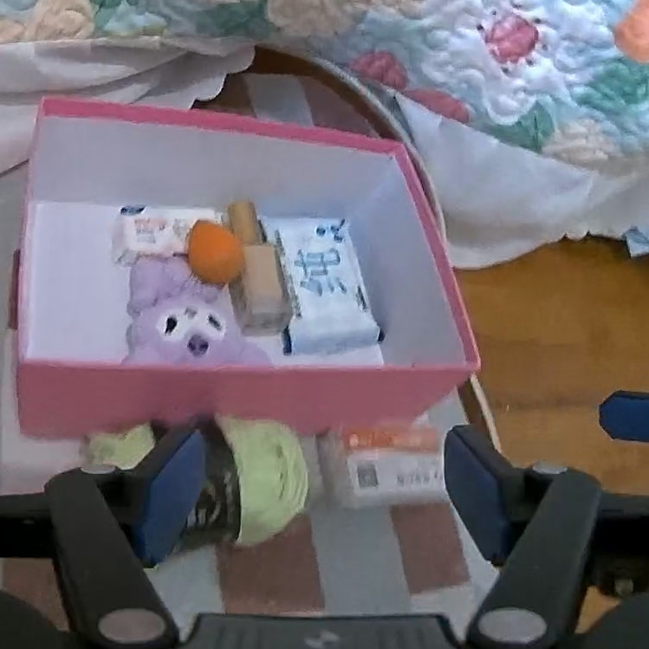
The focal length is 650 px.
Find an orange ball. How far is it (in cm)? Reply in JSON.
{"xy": [212, 251], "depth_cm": 45.4}
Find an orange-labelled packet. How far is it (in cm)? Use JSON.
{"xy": [386, 463], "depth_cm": 43.3}
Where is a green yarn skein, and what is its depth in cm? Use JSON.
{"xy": [263, 481], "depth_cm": 35.4}
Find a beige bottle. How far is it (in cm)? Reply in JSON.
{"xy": [255, 282], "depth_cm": 47.4}
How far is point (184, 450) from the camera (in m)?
0.123
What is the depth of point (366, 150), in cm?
50.3
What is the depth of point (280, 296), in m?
0.473
